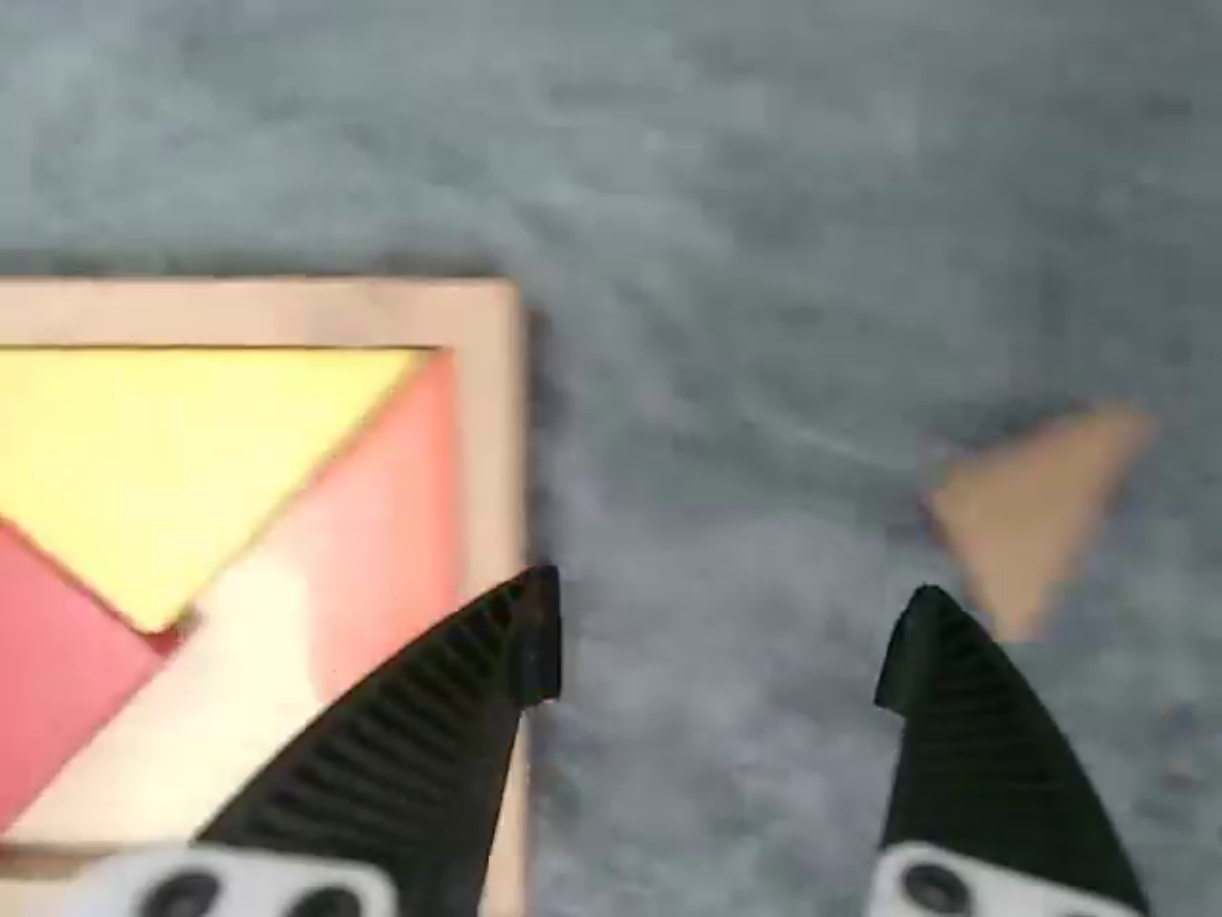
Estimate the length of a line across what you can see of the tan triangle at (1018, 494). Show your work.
Physical size ≈ 2.9 cm
Endpoints: (960, 459), (1092, 539)
Size in pixels = sqrt((1092 - 960)^2 + (539 - 459)^2) = 154 px
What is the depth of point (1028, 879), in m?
0.075
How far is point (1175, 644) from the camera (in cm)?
15.9
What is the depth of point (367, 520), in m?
0.145
